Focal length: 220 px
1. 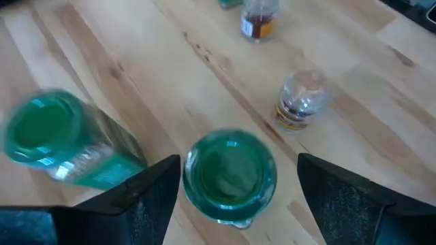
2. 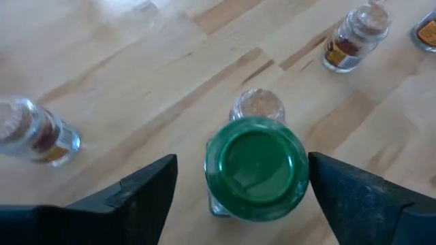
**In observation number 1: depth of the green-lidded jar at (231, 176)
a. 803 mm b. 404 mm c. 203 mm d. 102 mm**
d

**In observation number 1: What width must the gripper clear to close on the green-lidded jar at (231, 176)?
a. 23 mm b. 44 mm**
b

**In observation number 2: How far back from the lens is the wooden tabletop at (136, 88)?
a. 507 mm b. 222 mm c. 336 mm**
b

